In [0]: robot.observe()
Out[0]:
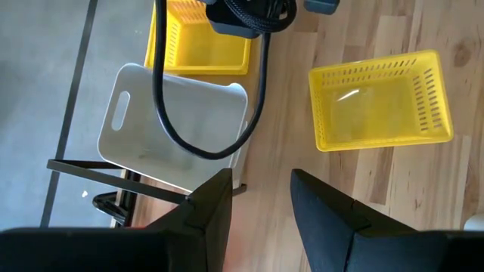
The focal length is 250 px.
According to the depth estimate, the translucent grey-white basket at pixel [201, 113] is 38.7 cm from the camera.
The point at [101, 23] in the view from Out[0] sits 143.1 cm from the camera.
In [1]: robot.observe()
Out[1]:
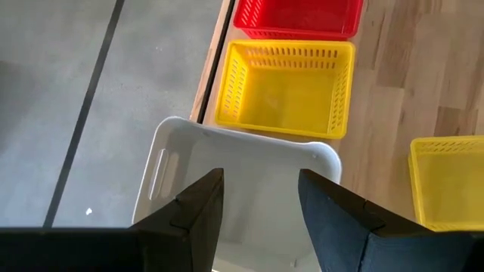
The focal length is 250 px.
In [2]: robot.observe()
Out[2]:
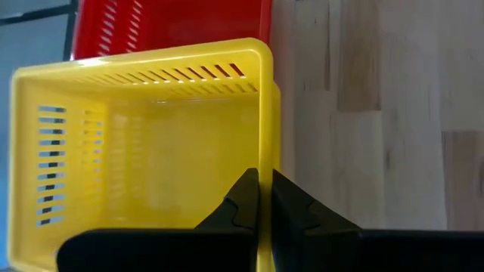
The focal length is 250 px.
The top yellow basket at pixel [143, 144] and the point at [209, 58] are 9.7 cm apart.
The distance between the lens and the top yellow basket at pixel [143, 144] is 17.4 cm.
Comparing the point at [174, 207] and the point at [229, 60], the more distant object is the point at [174, 207].
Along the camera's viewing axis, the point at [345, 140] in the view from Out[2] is 21.9 cm out.
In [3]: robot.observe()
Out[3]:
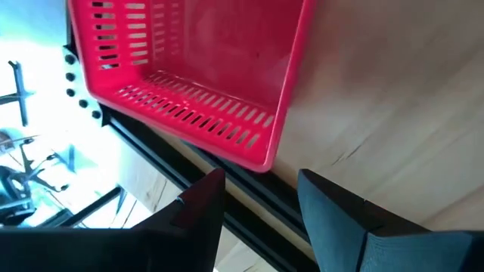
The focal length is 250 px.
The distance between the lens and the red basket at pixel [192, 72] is 19.4 cm.
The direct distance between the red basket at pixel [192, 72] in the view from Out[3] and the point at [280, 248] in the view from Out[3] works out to 16.2 cm.
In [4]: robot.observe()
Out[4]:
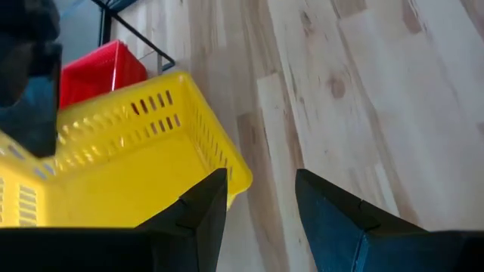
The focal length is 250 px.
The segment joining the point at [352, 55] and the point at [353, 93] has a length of 5.5 cm.
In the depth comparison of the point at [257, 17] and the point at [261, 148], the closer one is the point at [261, 148].
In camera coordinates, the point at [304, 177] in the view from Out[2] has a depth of 22.5 cm.
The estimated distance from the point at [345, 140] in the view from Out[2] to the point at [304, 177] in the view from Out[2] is 5.0 cm.
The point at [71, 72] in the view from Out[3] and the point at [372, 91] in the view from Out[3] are 26.6 cm apart.
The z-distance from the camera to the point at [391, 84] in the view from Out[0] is 34.7 cm.
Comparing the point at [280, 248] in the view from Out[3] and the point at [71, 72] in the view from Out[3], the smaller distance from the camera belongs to the point at [280, 248] in the view from Out[3].
